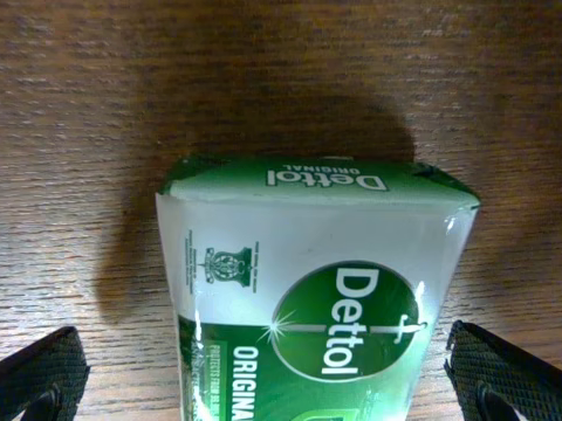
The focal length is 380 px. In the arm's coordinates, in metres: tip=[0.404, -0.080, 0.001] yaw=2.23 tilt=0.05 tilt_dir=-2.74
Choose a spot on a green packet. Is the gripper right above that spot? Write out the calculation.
Green packet: pixel (313, 244)
Going straight down, the gripper lands at: (268, 345)
Gap right in the image ≈ 0.007 m
Gap up in the image ≈ 0.039 m
Image right, in the arm's axes = (cos(yaw), sin(yaw)) = (cos(2.23), sin(2.23)) = (-0.612, 0.790)
Image up, in the arm's axes = (-sin(yaw), cos(yaw)) = (-0.790, -0.612)
Move = gap right × image right + gap up × image up = 0.007 × (-0.612, 0.790) + 0.039 × (-0.790, -0.612) = (-0.035, -0.018) m
Target = tip + move = (0.404, -0.080) + (-0.035, -0.018) = (0.369, -0.098) m
Distance to move = √((-0.035)² + (-0.018)²) = 0.039 m
Lined up (within 0.02 m)? 0.039 ≥ 0.02, so no
